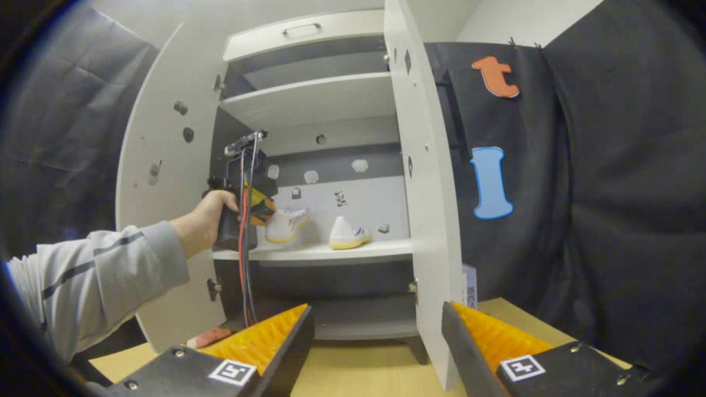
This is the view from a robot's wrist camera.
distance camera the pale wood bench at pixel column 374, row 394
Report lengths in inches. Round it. 14
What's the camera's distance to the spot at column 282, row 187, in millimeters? 810
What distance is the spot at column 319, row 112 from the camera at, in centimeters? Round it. 74
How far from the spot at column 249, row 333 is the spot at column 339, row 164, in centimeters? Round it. 72
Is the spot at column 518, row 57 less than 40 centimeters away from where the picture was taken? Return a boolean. False
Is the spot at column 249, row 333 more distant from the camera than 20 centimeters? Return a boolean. False
